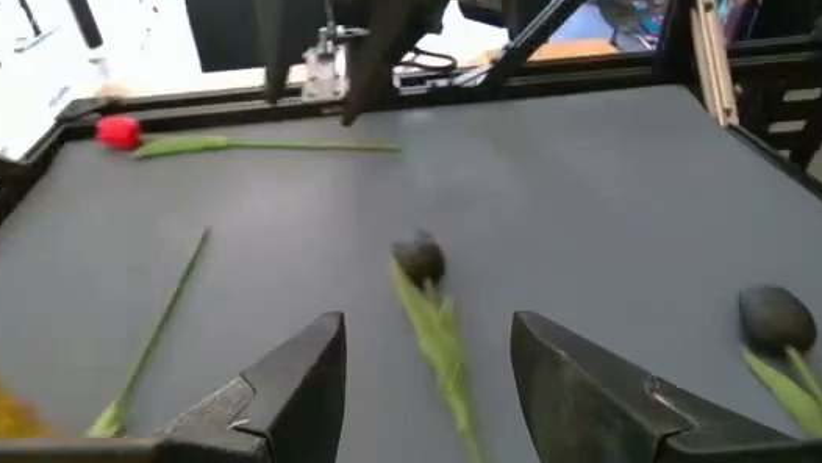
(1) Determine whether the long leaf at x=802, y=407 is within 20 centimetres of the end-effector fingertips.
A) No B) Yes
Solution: A)
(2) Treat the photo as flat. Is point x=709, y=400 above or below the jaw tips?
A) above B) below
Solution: B)
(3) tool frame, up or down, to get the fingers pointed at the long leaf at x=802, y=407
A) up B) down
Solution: B)
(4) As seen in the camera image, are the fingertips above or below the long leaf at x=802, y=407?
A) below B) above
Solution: B)
